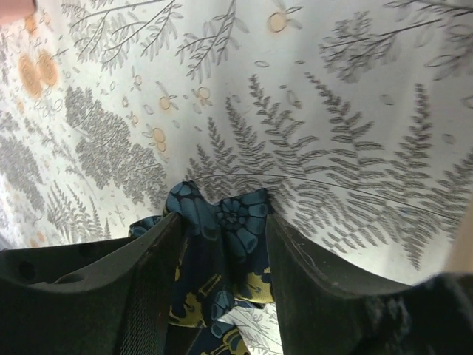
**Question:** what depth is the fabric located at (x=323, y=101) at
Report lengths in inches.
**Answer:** approx. 5.4 inches

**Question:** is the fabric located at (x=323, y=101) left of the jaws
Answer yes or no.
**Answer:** no

